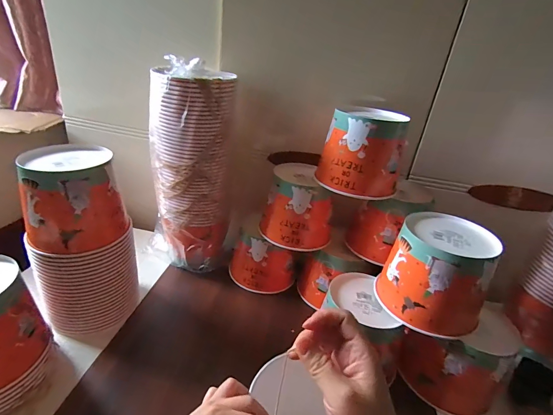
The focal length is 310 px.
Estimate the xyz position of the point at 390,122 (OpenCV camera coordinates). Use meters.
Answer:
(0.189, -0.141, 0.532)

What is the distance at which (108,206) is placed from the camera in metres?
0.50

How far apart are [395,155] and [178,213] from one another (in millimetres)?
445

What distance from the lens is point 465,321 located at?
0.50m

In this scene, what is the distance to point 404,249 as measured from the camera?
49.3 centimetres

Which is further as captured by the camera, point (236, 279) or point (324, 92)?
point (324, 92)

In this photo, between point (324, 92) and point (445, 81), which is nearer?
point (445, 81)

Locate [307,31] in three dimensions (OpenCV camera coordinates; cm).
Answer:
(8.8, -50.3, 90.0)

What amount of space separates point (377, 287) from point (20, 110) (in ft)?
3.88

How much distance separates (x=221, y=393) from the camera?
1.099 ft

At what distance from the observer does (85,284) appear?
20.54 inches

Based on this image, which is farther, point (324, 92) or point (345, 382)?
point (324, 92)

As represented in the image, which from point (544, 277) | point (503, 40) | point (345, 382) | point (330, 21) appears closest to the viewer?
point (345, 382)

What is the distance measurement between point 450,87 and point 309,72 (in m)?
0.37

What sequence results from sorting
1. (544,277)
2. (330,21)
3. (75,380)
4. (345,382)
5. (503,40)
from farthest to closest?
(330,21) → (503,40) → (544,277) → (75,380) → (345,382)

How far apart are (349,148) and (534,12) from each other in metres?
0.56

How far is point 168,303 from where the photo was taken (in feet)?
2.12

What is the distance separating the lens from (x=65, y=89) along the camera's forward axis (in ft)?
2.83

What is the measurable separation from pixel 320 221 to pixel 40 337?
511 mm

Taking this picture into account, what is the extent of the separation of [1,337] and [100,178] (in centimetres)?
24.9

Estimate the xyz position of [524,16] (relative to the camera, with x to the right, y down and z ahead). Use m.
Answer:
(0.544, -0.420, 0.717)

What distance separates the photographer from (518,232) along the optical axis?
0.71m

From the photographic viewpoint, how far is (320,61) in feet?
3.03
